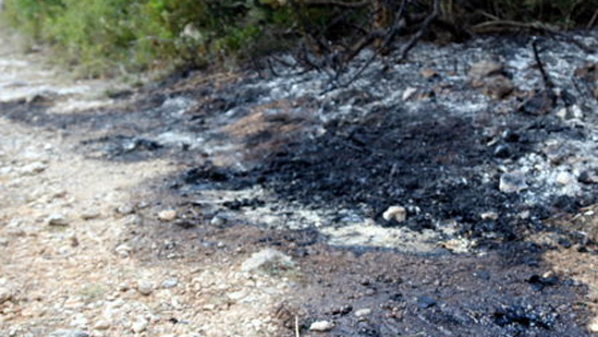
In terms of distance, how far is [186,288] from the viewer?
8.84 feet

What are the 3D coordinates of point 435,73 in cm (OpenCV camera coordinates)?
(105, -73, 504)

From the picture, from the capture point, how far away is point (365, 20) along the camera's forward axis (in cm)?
603

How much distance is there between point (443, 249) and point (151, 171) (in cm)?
204

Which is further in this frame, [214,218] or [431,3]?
[431,3]

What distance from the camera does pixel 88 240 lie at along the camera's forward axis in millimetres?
3225

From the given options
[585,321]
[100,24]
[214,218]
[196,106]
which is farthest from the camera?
[100,24]

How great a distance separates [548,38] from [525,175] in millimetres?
2639

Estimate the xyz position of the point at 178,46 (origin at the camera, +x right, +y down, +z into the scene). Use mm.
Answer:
(-1227, -1240, 6740)

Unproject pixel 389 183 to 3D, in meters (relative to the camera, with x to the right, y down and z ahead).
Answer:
(0.49, 0.08, 3.60)

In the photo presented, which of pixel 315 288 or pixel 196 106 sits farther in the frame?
pixel 196 106

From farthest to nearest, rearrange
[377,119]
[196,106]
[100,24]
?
[100,24]
[196,106]
[377,119]

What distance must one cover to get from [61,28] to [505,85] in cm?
673

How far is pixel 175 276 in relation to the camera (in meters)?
2.80

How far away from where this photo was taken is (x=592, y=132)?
374 centimetres

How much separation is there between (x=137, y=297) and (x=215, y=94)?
342 centimetres

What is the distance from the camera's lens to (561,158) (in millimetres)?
3496

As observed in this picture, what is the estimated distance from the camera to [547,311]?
2414 mm

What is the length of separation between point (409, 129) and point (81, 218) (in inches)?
80.4

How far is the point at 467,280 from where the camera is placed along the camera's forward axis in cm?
266

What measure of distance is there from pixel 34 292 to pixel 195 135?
7.86ft

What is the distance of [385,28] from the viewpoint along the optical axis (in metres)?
5.55

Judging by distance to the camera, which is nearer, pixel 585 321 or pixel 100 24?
pixel 585 321
